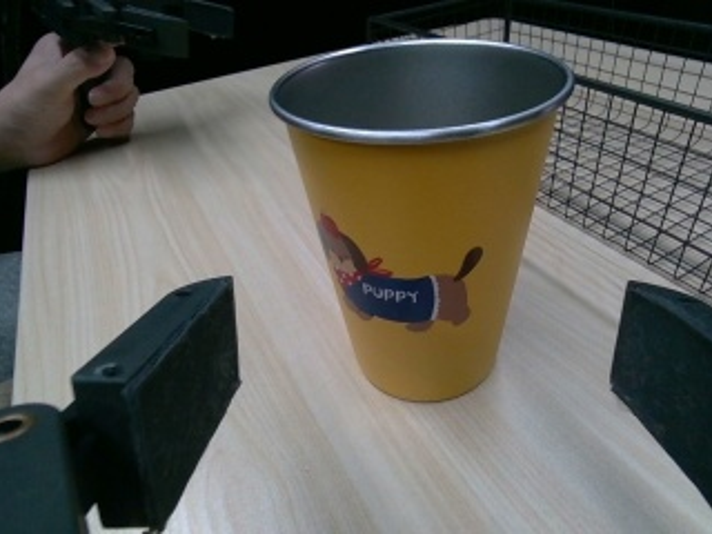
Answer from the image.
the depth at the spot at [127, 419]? Approximately 6.4 cm.
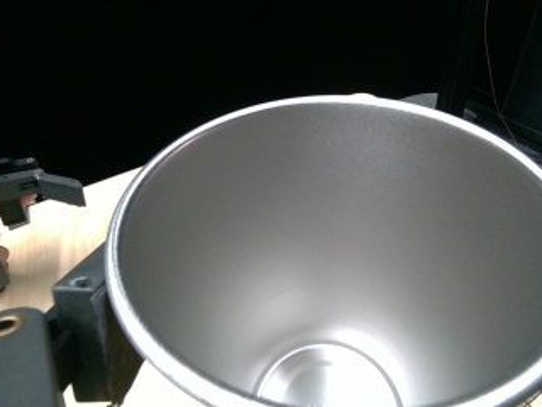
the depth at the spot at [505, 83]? Approximately 131.6 cm.
